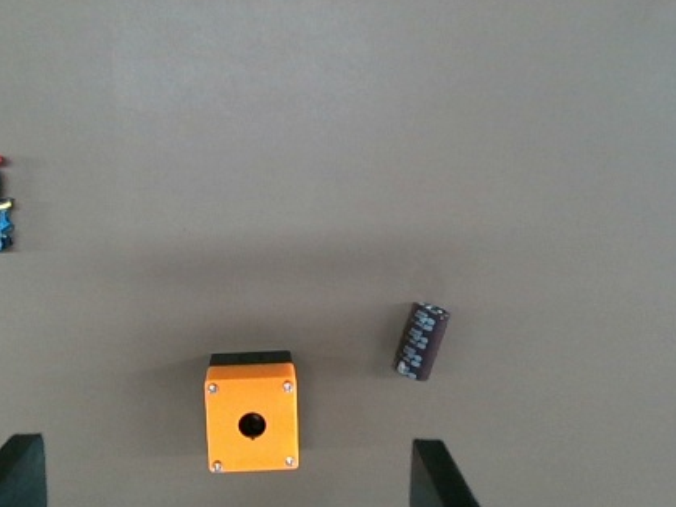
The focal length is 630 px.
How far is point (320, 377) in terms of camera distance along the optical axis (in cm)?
56.3

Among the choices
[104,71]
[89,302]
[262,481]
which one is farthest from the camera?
[262,481]

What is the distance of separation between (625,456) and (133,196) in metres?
0.510

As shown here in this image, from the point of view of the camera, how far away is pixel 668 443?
62.0 centimetres

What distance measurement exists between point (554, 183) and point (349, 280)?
7.67 inches

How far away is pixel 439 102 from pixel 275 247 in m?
0.184

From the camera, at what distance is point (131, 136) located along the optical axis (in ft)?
1.637

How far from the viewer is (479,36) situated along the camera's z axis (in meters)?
0.521

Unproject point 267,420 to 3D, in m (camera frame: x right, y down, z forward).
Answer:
(-0.057, 0.132, 0.497)

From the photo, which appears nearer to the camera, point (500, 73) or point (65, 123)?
point (65, 123)

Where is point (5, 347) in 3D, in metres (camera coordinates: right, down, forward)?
(-0.289, 0.083, 0.519)

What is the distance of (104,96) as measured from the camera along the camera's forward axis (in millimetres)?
490

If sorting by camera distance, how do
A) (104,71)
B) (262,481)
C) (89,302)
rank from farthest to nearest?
1. (262,481)
2. (89,302)
3. (104,71)

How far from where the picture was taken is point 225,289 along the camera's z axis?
0.535 meters

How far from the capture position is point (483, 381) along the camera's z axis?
22.96 inches

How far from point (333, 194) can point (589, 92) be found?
233 millimetres

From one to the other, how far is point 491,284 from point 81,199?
1.184ft

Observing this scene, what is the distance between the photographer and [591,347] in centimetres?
59.0

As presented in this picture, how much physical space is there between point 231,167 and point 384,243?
0.146m

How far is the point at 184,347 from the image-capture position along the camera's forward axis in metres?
0.541

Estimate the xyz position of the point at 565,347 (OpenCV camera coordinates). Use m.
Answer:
(0.203, 0.084, 0.587)

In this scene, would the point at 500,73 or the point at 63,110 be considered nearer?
the point at 63,110

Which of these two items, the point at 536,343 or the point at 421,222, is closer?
the point at 421,222
